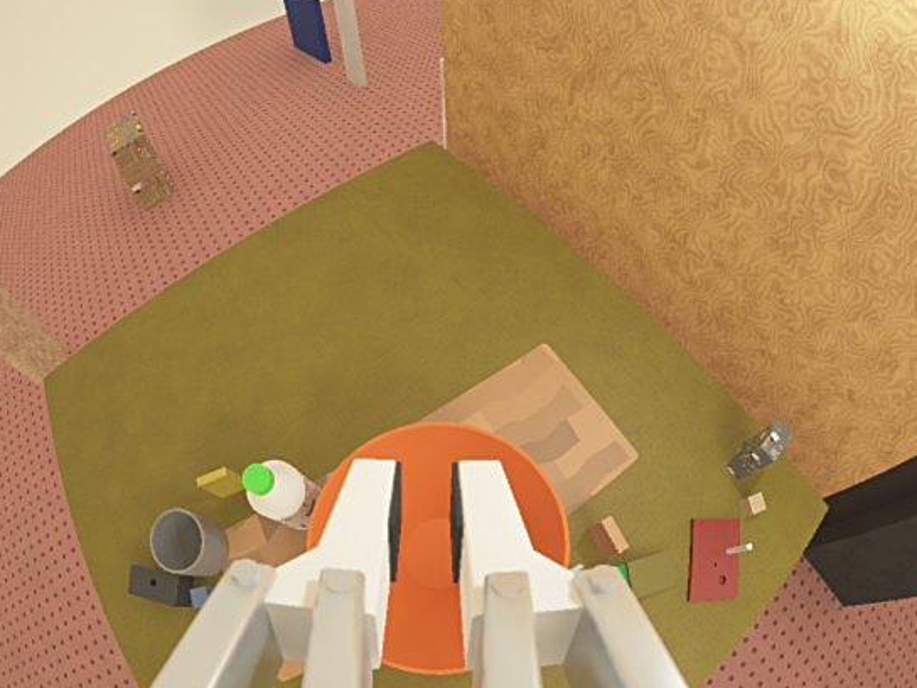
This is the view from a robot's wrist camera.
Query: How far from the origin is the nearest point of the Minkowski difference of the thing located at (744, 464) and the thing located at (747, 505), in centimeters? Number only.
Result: 2.9
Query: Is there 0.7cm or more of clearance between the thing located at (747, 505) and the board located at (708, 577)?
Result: Yes
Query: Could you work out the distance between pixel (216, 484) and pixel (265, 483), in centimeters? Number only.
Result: 15.3
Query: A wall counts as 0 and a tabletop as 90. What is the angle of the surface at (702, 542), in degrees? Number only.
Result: 88
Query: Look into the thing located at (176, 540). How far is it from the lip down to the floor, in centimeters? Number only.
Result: 6.4
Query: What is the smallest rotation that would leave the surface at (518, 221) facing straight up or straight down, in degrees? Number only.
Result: 0
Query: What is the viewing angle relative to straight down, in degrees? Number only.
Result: 30
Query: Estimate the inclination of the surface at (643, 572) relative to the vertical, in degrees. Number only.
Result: 78
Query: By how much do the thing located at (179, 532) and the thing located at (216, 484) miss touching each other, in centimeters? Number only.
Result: 3.4
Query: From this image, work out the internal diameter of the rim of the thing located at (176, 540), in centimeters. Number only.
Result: 7.5
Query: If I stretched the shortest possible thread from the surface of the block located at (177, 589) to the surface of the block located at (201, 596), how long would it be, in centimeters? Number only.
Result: 0.9
